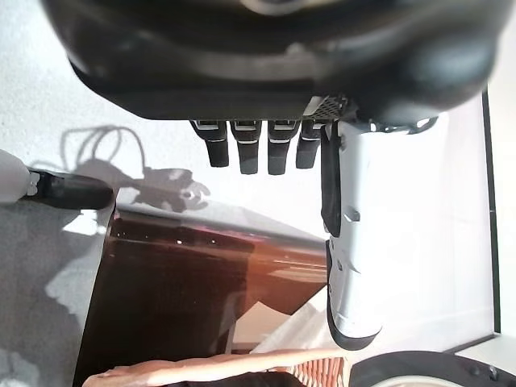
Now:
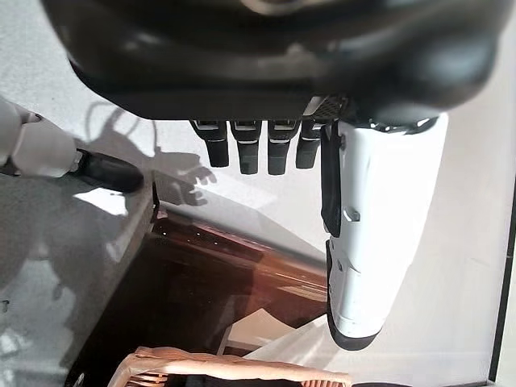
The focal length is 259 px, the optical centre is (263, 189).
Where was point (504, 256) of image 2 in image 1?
[487, 212]
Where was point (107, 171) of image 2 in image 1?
[72, 190]
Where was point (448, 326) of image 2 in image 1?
[447, 289]
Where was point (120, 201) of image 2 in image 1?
[93, 219]
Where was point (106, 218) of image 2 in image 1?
[79, 240]
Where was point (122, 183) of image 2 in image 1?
[92, 200]
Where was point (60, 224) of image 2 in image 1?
[32, 254]
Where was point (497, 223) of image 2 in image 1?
[476, 182]
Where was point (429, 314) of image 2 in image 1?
[427, 280]
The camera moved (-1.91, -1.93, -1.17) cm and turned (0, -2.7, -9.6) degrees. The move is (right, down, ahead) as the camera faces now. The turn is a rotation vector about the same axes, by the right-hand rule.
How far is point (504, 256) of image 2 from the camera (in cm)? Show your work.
Match in image 1: (487, 212)
Lens distortion: small
Corrected for the turn = (487, 212) rotated by (0, 2.7, 9.6) degrees = (502, 253)
Shift in y = 253 − 256 = -3 px, too small to triangulate
Estimated depth ≈ 134.9 cm
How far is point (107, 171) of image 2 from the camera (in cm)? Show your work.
Match in image 1: (72, 190)
Lens distortion: small
Corrected for the turn = (72, 190) rotated by (0, 2.7, 9.6) degrees = (93, 160)
Shift in x = 93 − 107 = -14 px
Pixels from centre = 93 − 263 = -170 px
Depth = (focal length × move right − pixels from centre × move ahead) ÷ shift = (259 × (-1.91) − (-170) × (-1.17)) ÷ (-14) = (-494.69 − 198.9) ÷ (-14) = -693.59 ÷ (-14) = 49.5 cm
